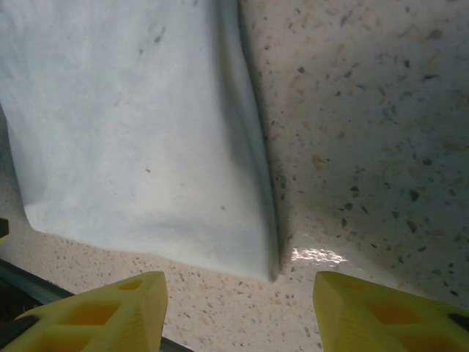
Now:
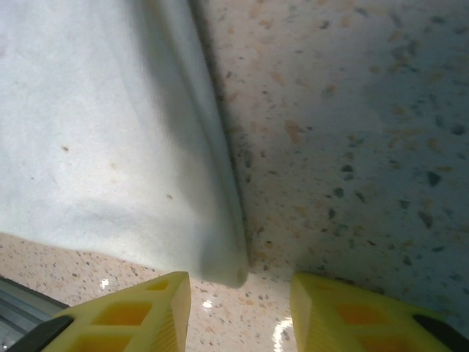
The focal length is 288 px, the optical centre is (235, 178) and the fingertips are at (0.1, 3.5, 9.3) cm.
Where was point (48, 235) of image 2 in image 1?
[118, 240]
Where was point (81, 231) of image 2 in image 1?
[147, 236]
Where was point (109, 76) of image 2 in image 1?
[192, 121]
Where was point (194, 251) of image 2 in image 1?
[237, 253]
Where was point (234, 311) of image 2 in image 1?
[264, 311]
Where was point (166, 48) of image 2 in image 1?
[232, 104]
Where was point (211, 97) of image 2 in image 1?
[260, 137]
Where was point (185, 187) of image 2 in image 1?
[236, 200]
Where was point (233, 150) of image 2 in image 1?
[272, 175]
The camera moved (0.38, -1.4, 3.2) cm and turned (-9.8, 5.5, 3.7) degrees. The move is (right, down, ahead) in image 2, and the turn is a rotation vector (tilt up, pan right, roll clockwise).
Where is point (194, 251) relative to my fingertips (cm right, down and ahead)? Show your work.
Match in image 1: (237, 253)
Lens distortion: small
With the camera's turn undone = (237, 253) rotated by (9.8, -5.5, -3.7) degrees = (213, 203)
Disparity in y = 203 - 251 = -48 px
Pixels from centre = 203 - 178 = 25 px
Depth = (focal length · move down - pixels from centre · move ahead) / disparity = (288 · (-1.4) - 25 · 3.2) / (-48) = (-403.2 - 80) / (-48) = -483.2 / (-48) = 10.1 cm
Right of the camera = (x - centre x) · depth / focal length = (194 - 235) · 10.1 / 288 = -1.4 cm
Down from the camera = (y - centre y) · depth / focal length = (251 - 178) · 10.1 / 288 = 2.6 cm
From the fingertips = (right, down, depth) - fingertips = (-1.4, 2.6, 10.1) - (0.1, 3.5, 9.3) = (-1.5, -0.9, 0.8) cm
Between the fingers? maybe
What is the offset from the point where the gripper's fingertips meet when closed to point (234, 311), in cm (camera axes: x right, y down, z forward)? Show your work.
Match in image 1: (264, 311)
Lens distortion: small
With the camera's turn undone = (264, 311) rotated by (9.8, -5.5, -3.7) degrees = (242, 253)
Disparity in y = 253 - 311 = -58 px
Pixels from centre = 253 - 178 = 75 px
Depth = (focal length · move down - pixels from centre · move ahead) / disparity = (288 · (-1.4) - 75 · 3.2) / (-58) = (-403.2 - 240) / (-58) = -643.2 / (-58) = 11.1 cm
Right of the camera = (x - centre x) · depth / focal length = (234 - 235) · 11.1 / 288 = 0.0 cm
Down from the camera = (y - centre y) · depth / focal length = (311 - 178) · 11.1 / 288 = 5.1 cm
From the fingertips = (right, down, depth) - fingertips = (0.0, 5.1, 11.1) - (0.1, 3.5, 9.3) = (-0.1, 1.6, 1.8) cm
Between the fingers? no
